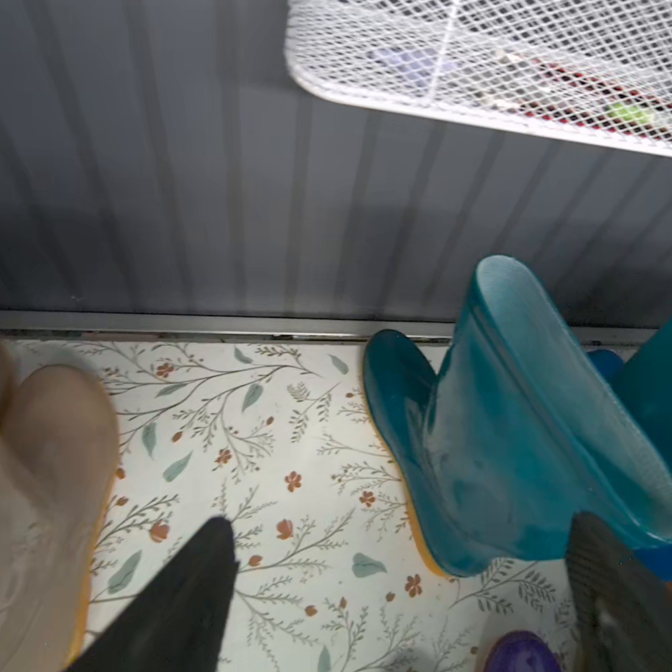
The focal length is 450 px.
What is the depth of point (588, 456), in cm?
22.4
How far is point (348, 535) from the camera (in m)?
0.42
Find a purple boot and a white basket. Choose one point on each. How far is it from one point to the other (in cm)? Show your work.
Purple boot: at (526, 648), depth: about 36.6 cm
White basket: at (624, 12), depth: about 21.5 cm
Offset in the image plane: about 39.9 cm
Depth offset = 36.6 - 21.5 = 15.1 cm
Straight-line distance = sqrt(offset in the image plane^2 + depth offset^2) = sqrt(39.9^2 + 15.1^2) = 42.7 cm
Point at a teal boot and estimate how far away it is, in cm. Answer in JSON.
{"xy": [516, 443], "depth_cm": 26.1}
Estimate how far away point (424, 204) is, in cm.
45.2
